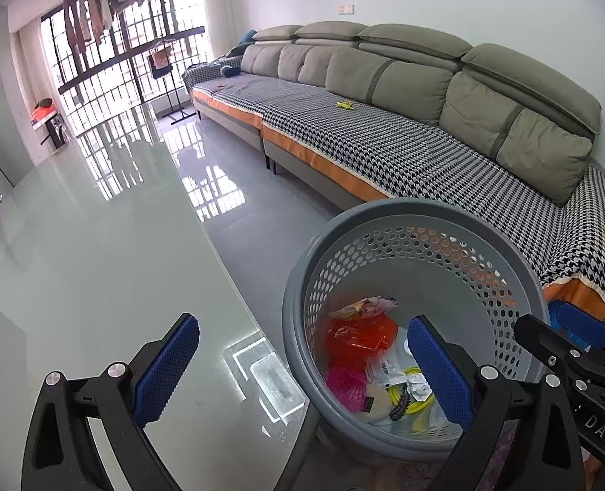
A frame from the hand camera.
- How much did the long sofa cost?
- The photo gives no way to tell what the sofa cost.
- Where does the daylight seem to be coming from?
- The large window at the back
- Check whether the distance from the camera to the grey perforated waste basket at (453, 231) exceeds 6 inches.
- yes
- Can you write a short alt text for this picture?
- A two-fingered gripper hovers by a glossy table and a grey bin of trash, with a long cushioned sofa behind them.
